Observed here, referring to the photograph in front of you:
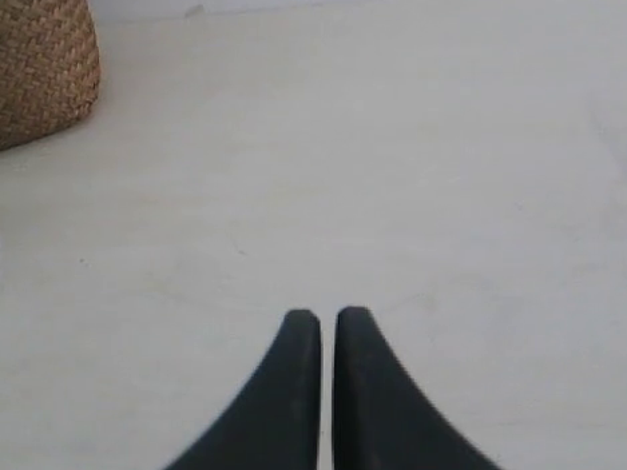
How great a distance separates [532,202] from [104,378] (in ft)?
0.806

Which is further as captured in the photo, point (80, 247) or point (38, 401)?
point (80, 247)

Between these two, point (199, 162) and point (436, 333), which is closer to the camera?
point (436, 333)

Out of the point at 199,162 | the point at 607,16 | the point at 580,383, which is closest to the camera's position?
the point at 580,383

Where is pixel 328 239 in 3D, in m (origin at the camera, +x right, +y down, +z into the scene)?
(0.008, 0.003, 0.377)

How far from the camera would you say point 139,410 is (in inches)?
12.24

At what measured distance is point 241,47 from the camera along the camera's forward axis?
58.7cm

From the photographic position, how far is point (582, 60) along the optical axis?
482mm

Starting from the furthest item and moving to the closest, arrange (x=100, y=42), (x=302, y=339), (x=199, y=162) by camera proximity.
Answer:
(x=100, y=42) → (x=199, y=162) → (x=302, y=339)

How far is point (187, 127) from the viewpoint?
494mm

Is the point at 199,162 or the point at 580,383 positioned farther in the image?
the point at 199,162

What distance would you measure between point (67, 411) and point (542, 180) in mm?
281

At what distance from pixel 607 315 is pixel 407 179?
0.144 meters

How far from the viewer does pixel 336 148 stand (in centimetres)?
44.4

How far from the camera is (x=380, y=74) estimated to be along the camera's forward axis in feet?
1.685

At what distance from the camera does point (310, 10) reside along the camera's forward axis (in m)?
0.630

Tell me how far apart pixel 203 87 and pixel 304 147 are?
0.452ft

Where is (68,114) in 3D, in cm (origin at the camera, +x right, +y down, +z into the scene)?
(-18.7, -9.3, 50.6)

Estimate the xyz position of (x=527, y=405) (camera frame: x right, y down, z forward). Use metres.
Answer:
(0.089, 0.071, 0.282)

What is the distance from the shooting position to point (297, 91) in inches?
20.12

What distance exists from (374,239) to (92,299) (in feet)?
0.520

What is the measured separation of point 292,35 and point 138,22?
0.180m

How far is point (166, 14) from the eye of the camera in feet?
2.153
